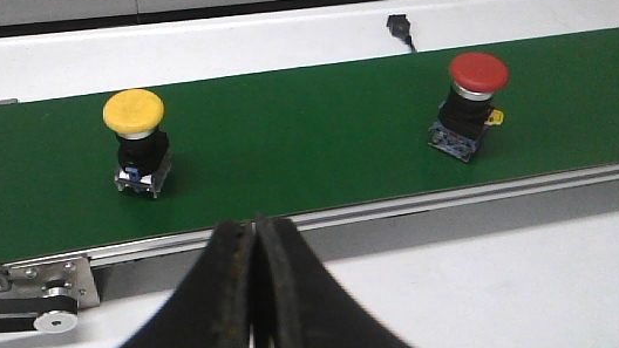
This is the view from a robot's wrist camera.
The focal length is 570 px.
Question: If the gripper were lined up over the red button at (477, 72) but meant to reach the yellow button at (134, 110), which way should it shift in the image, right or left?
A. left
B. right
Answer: A

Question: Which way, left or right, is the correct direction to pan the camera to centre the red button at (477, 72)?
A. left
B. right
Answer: B

